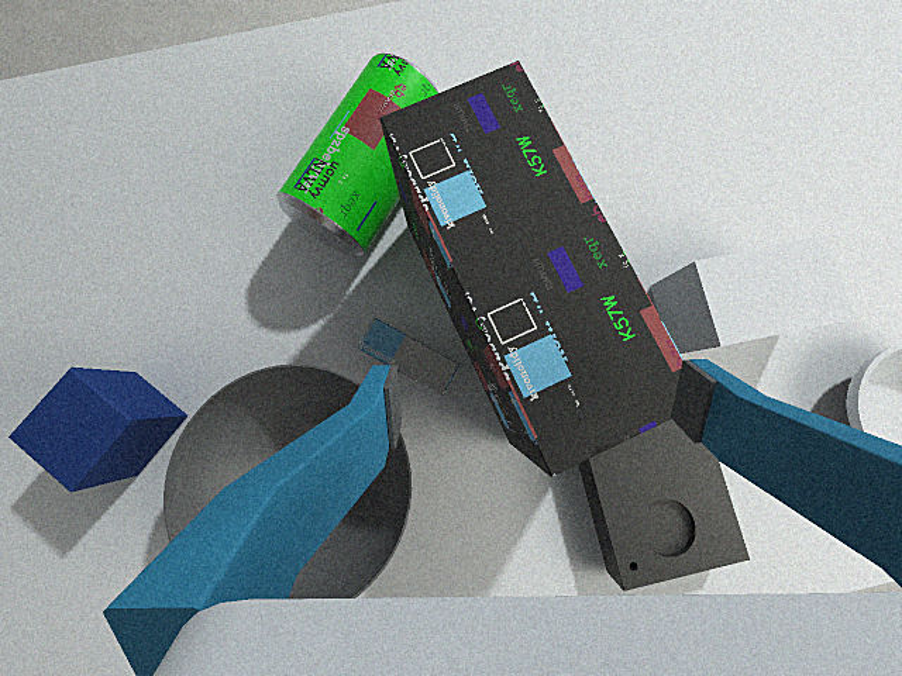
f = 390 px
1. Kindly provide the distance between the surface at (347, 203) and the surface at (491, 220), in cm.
10.9 cm
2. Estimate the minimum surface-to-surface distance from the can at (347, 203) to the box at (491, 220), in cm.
0.6 cm
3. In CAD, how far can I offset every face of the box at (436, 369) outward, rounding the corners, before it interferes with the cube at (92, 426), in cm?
13.0 cm
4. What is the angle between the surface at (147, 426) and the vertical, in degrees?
0 degrees
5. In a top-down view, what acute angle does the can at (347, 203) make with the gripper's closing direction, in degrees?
59 degrees
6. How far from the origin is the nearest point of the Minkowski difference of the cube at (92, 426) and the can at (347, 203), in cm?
15.5 cm
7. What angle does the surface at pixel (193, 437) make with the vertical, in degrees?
21 degrees
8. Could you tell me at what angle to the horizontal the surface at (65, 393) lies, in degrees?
0 degrees
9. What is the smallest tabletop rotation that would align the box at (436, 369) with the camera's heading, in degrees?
60 degrees
